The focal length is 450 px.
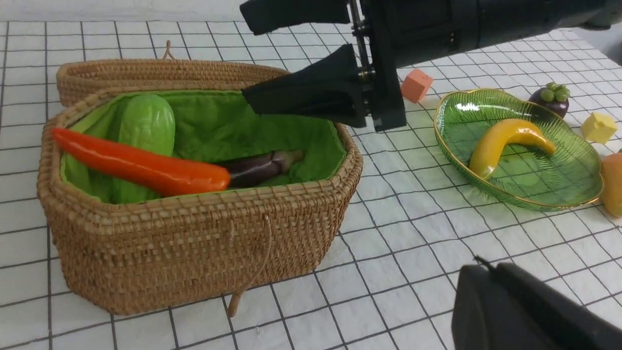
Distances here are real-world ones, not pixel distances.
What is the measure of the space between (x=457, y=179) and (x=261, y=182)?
0.963ft

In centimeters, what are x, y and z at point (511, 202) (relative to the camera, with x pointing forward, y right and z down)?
(59.7, 26.3, 3.6)

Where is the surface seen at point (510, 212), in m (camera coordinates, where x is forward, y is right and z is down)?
(0.606, 0.265, 0.050)

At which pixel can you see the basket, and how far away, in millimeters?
(198, 238), 355 millimeters

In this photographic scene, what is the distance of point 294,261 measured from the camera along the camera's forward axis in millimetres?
438

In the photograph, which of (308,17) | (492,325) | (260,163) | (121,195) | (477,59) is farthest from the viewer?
(477,59)

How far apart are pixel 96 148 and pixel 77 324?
0.15 meters

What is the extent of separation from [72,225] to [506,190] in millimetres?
538

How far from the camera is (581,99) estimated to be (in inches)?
34.52

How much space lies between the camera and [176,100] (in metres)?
0.45

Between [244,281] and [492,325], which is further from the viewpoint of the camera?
[244,281]

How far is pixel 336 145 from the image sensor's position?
43.8 centimetres

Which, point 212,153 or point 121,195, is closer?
point 121,195

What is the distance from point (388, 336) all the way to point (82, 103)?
35.2 cm

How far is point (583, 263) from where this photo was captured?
56.4 cm

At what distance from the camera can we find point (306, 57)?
2.614ft

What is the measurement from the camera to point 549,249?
0.57 meters

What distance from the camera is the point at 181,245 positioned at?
35.4cm
